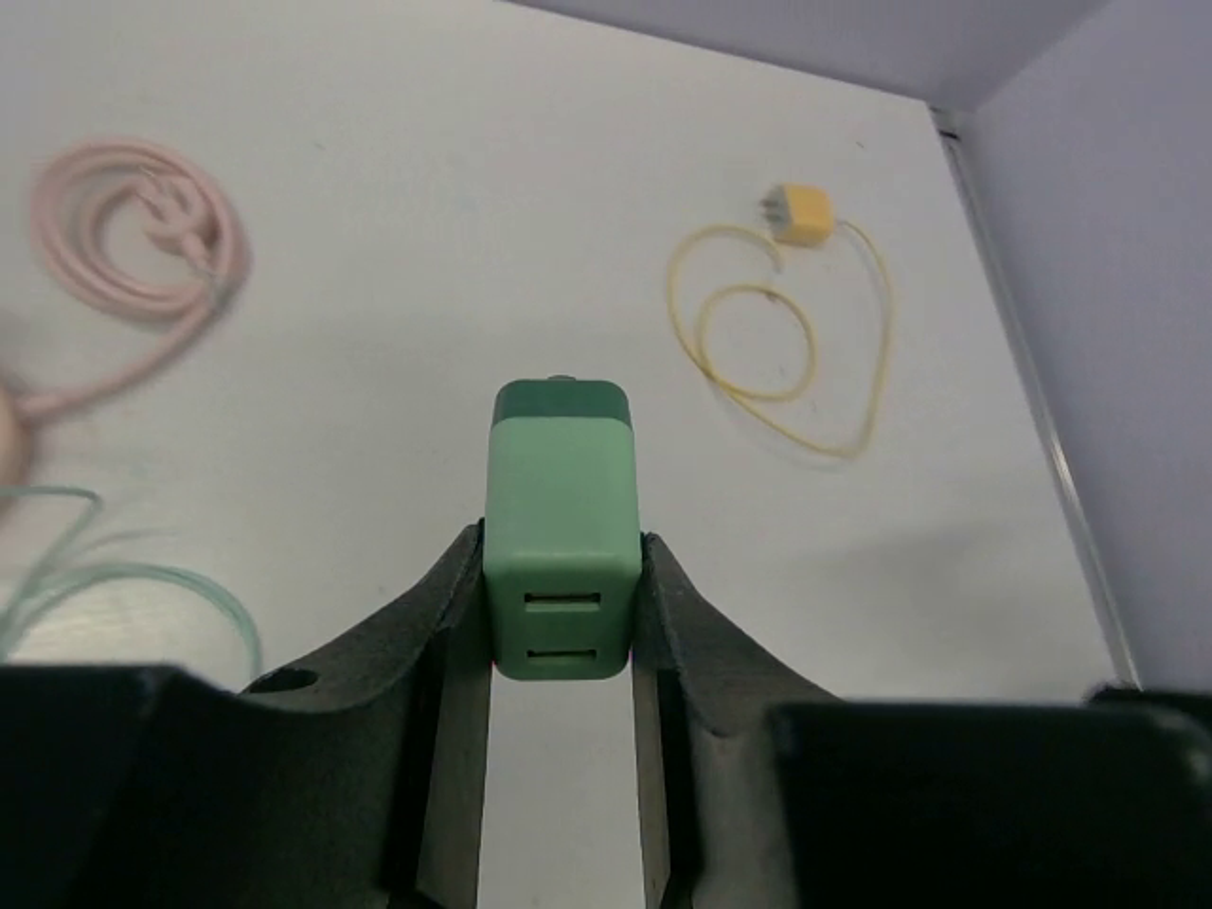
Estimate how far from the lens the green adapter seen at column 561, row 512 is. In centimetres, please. about 12.2 cm
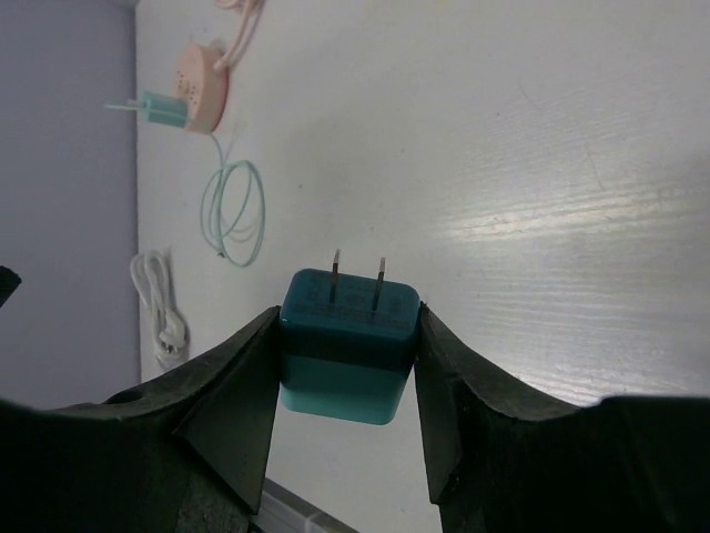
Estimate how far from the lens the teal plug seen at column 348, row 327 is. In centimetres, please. about 12.2 cm
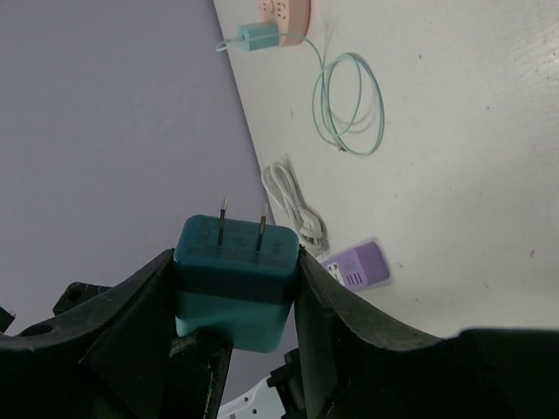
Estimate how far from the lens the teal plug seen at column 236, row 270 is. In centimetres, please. about 12.2 cm
